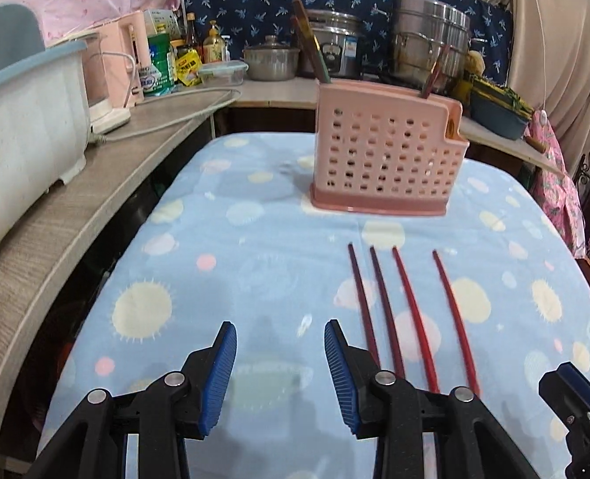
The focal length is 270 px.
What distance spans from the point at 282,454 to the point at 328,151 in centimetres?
27.6

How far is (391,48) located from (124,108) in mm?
808

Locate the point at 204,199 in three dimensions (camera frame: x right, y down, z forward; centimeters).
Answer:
(-11.6, -5.3, 33.2)

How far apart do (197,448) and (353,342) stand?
0.466 ft

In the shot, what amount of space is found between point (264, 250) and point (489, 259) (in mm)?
268

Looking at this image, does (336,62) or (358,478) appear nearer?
(358,478)

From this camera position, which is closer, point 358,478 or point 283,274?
point 358,478

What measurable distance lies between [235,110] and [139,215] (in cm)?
34.7

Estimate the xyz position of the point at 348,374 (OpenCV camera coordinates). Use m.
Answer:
(0.018, 0.044, 0.080)

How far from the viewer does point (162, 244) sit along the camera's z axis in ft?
0.889

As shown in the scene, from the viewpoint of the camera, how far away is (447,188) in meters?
0.304

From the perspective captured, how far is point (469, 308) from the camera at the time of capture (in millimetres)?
221

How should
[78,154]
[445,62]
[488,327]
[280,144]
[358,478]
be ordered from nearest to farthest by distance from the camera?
[358,478] < [488,327] < [78,154] < [280,144] < [445,62]

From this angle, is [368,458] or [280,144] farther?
[280,144]

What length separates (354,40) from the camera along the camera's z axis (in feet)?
2.307

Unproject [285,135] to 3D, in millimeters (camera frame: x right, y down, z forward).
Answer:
(-16, -200, 495)

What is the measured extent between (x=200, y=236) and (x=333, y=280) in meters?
0.148

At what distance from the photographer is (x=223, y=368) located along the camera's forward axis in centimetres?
8.9

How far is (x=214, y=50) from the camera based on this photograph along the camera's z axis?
0.797 m

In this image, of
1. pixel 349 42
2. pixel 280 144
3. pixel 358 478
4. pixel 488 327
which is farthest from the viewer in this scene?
pixel 349 42

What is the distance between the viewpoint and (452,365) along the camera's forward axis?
0.590ft

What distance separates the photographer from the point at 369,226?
30.0cm

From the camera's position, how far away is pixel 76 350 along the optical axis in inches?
6.72
